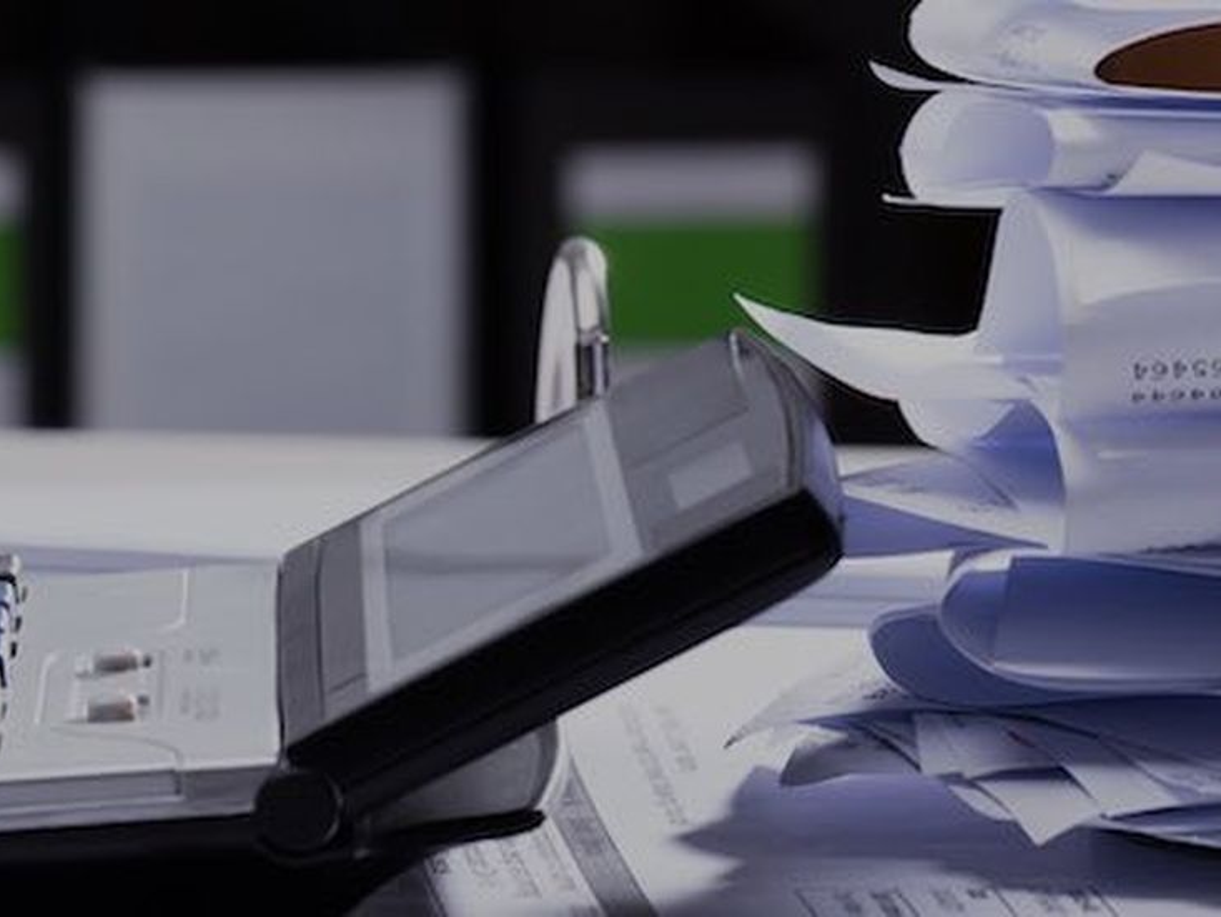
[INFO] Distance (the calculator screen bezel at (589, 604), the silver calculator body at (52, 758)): 6 cm
